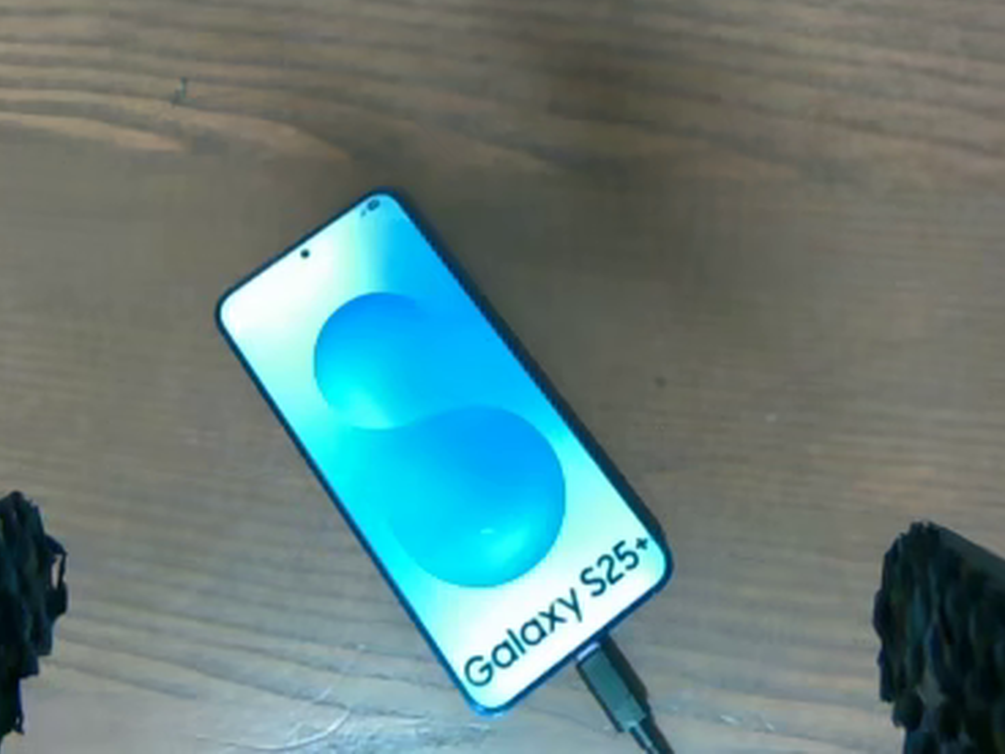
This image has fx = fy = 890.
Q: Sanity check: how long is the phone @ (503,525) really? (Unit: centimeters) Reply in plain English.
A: The physical length of the phone @ (503,525) comes to roughly 15.2 cm.
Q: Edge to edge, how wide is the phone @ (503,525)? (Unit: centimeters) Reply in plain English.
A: The breadth of the phone @ (503,525) is about 7.5 cm.
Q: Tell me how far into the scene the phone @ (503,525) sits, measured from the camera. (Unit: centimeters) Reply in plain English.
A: From the lens, the phone @ (503,525) is about 26.8 cm away.
